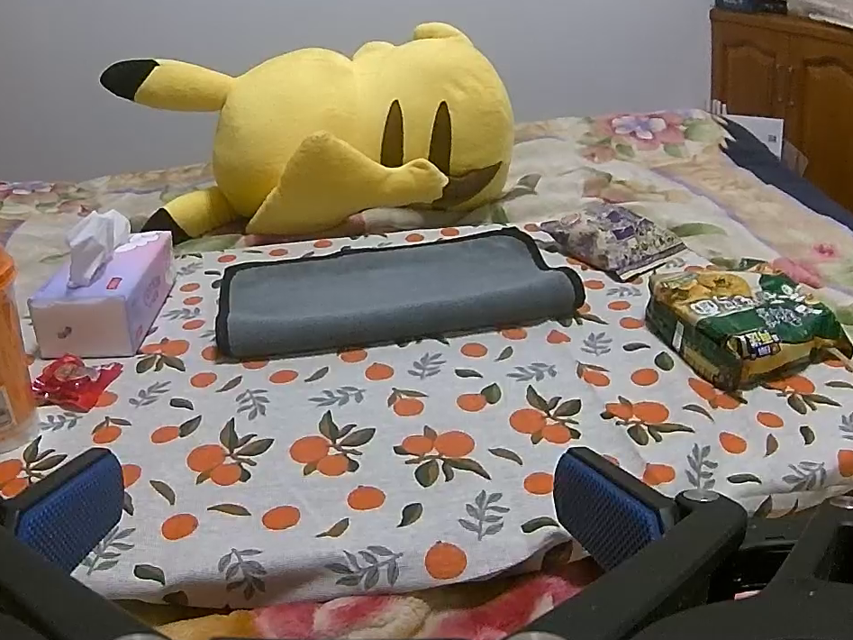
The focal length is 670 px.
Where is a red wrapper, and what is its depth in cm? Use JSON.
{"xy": [76, 379], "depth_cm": 48.3}
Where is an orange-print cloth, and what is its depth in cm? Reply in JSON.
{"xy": [383, 459], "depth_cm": 40.0}
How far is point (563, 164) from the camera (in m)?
1.02
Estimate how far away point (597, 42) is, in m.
1.83
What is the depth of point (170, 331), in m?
0.58
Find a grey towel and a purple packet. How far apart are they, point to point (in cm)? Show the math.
Grey towel: at (390, 293), depth: about 58.3 cm
Purple packet: at (612, 237), depth: about 63.0 cm
Gap in the image plane: about 23.3 cm
Depth gap = 63.0 - 58.3 = 4.7 cm
Total distance = sqrt(gap in the image plane^2 + depth gap^2) = sqrt(23.3^2 + 4.7^2) = 23.8 cm
